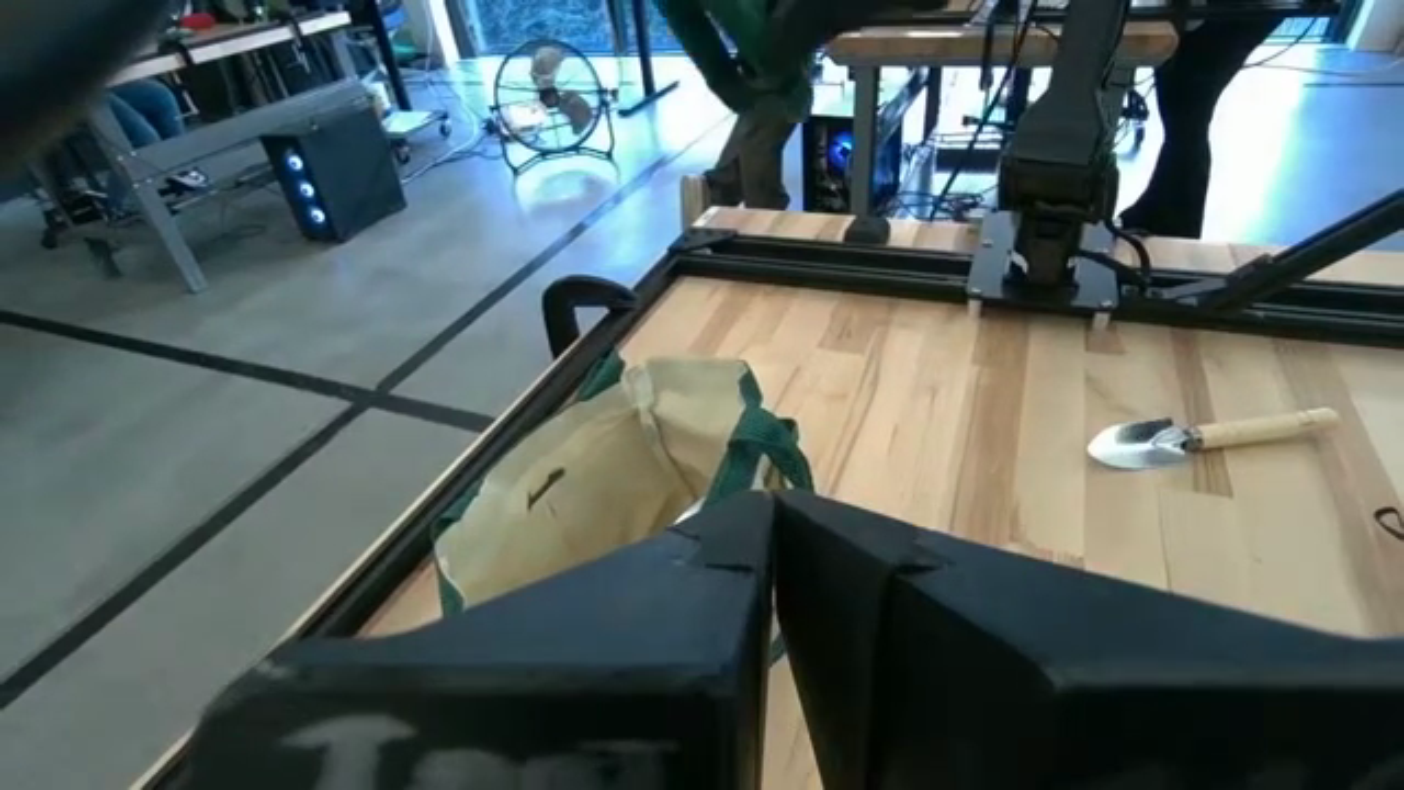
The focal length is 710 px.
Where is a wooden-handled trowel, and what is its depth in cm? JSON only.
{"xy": [1137, 446], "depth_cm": 48.8}
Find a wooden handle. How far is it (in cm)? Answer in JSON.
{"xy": [1264, 429], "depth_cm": 48.3}
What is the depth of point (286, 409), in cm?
213.2
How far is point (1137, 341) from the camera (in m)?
0.599
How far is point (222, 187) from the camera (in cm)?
320.8
